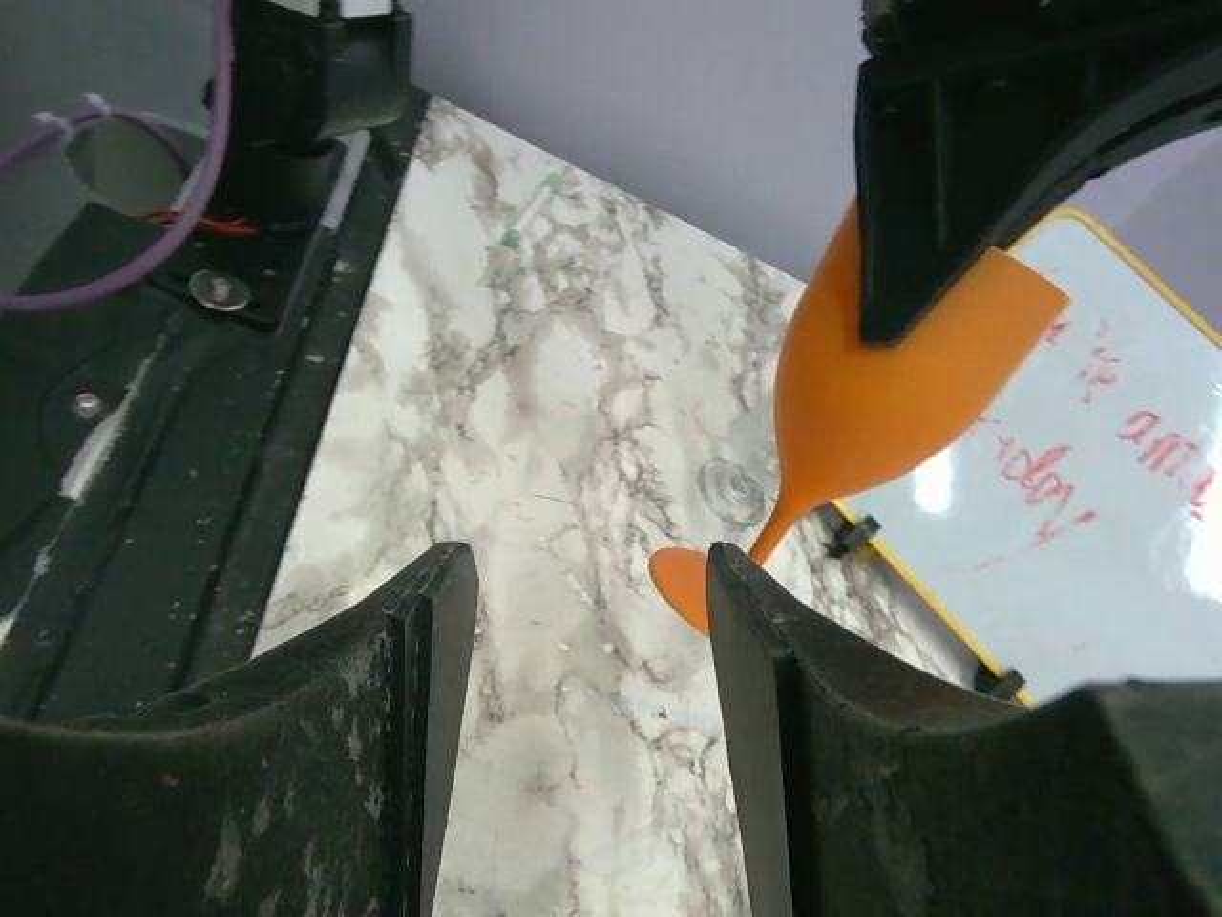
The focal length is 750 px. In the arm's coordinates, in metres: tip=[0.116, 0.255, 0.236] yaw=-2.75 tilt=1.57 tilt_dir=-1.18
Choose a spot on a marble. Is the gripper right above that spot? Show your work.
Marble: pixel (537, 396)
Where the gripper would land: (322, 831)
Offset right in the image ≈ 0.073 m
Offset up in the image ≈ 0.281 m
Image right, in the arm's axes = (cos(yaw), sin(yaw)) = (cos(-2.75), sin(-2.75)) = (-0.924, -0.382)
Image up, in the arm's axes = (-sin(yaw), cos(yaw)) = (0.382, -0.924)
Move = offset right · image right + offset up · image up = 0.073 · (-0.924, -0.382) + 0.281 · (0.382, -0.924) = (0.040, -0.288) m
Target = tip + move = (0.116, 0.255) + (0.040, -0.288) = (0.156, -0.033) m
Length of the move = √(0.040² + (-0.288)²) = 0.291 m
Lined up (within 0.02 m)? 0.291 ≥ 0.02, so no
